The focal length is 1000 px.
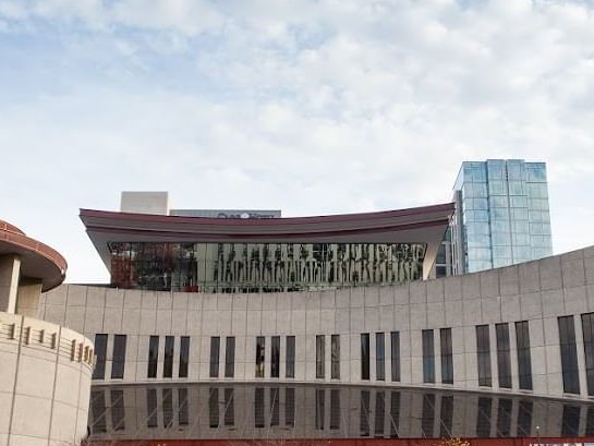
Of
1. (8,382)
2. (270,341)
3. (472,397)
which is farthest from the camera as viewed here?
(270,341)

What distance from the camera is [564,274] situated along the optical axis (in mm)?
64745

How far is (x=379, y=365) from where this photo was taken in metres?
73.0

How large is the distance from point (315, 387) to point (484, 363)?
11.5 meters

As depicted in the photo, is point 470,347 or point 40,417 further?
point 470,347

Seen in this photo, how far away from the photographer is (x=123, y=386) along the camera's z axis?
227ft

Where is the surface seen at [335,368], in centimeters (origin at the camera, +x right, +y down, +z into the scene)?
(290, 1057, 7445)

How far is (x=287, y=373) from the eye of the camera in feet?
245

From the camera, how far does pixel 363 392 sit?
2578 inches

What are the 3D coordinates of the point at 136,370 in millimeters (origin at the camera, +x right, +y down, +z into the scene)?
(-11318, 10413, 73831)

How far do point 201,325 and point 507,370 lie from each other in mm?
23133

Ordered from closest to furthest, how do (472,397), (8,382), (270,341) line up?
1. (8,382)
2. (472,397)
3. (270,341)

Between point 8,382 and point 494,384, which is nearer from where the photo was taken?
point 8,382

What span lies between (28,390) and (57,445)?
122 inches

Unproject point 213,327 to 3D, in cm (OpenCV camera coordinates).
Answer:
(-612, 770, 7598)

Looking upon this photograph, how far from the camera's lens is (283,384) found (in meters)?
70.4

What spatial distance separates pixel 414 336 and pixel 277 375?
1070 cm

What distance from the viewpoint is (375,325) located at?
73609 mm

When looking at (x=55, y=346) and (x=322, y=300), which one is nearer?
(x=55, y=346)

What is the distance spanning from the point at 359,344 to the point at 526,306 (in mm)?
13596

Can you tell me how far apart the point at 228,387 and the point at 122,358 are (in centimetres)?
969

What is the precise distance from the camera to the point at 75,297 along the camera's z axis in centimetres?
7425

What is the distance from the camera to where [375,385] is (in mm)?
68479
